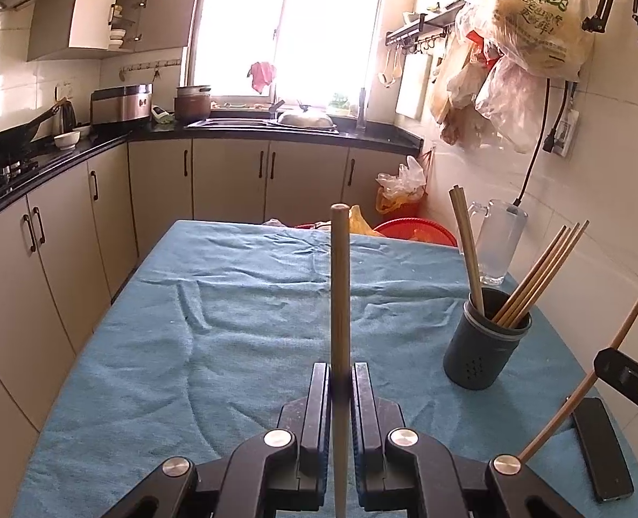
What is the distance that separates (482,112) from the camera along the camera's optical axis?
71.6cm

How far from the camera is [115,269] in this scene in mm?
1426

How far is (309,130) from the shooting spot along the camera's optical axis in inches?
59.06

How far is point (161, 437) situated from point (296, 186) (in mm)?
1407

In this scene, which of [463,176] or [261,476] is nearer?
[261,476]

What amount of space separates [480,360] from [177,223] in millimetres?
596

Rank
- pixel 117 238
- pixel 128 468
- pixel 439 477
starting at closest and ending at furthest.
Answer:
pixel 439 477
pixel 128 468
pixel 117 238

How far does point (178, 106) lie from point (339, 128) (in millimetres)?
936

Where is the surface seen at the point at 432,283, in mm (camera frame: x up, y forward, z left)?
(-41, 543, -193)

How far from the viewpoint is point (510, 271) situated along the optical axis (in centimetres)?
78.0

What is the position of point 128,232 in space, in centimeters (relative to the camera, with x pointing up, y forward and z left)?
(16.0, 154.1, 100.7)

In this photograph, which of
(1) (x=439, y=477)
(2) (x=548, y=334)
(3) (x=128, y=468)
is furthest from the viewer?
(2) (x=548, y=334)

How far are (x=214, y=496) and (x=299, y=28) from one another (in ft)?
7.30

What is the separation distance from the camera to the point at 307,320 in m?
0.43

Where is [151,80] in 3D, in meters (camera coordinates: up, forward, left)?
(1.148, 1.682, 1.072)

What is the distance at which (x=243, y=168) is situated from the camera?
150.1 centimetres

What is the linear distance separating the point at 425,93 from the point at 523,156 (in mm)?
878

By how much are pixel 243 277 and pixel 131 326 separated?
18.9cm

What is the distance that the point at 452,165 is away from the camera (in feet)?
3.80

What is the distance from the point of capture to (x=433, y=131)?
4.398 ft

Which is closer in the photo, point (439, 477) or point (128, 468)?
point (439, 477)

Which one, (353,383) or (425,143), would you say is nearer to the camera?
(353,383)

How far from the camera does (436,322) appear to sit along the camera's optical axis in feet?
1.49
